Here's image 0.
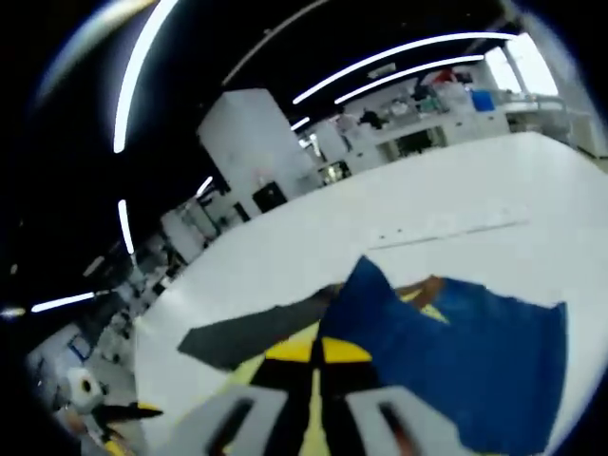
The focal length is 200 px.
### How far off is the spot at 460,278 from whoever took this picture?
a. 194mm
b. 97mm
a.

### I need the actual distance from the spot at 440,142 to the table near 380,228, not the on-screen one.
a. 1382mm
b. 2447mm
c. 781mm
b.

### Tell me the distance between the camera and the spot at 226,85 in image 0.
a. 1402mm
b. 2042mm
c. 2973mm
b.

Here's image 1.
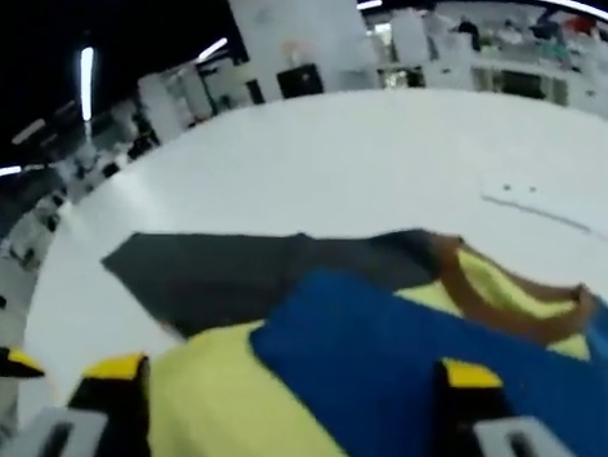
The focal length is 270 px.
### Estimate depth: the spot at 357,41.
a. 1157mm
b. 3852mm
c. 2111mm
c.

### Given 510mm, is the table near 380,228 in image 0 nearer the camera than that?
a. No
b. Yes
b.

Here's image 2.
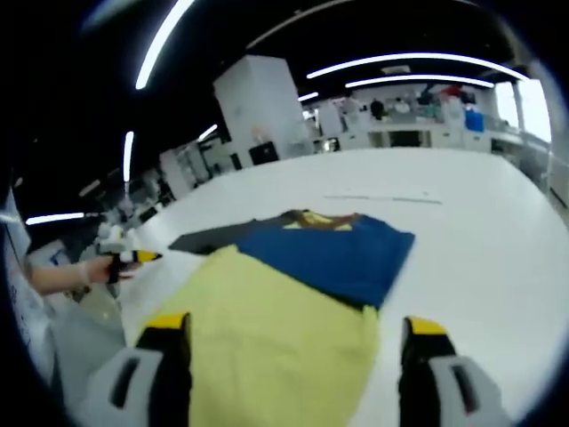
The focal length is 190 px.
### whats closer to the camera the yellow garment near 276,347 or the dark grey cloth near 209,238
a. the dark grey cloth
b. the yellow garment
b.

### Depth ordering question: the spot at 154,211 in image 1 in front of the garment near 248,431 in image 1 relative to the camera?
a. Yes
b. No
b.

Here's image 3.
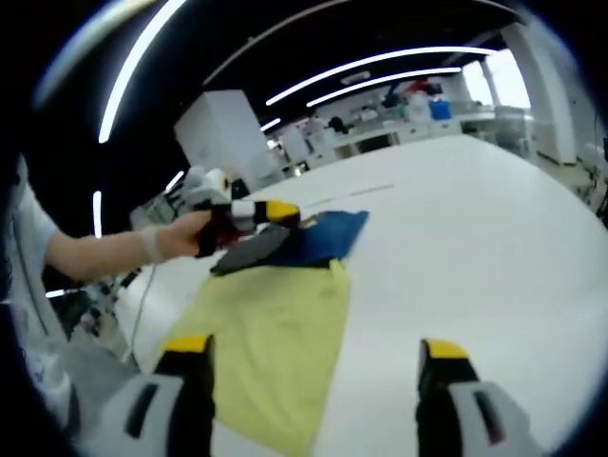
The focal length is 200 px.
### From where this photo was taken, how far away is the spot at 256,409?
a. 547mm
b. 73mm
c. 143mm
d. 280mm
c.

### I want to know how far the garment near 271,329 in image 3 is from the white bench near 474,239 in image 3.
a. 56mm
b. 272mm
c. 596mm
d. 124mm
b.

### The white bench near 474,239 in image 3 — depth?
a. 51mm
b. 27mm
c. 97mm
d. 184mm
d.

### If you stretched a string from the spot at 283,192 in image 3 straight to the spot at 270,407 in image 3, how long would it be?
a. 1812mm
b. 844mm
b.

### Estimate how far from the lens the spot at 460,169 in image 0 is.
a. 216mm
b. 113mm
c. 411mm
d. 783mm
c.

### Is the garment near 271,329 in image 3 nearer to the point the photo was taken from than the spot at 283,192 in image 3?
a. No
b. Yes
b.

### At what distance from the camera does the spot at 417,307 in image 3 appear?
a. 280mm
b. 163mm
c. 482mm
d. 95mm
b.

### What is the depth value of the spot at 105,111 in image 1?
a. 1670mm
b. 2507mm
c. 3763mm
c.

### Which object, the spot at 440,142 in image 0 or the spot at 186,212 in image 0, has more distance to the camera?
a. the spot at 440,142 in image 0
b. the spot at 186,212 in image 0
b.

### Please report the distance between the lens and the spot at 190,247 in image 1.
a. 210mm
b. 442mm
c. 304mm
c.

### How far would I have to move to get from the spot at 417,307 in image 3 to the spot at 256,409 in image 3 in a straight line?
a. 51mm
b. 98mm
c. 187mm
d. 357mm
c.

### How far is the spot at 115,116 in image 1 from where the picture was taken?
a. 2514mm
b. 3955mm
b.

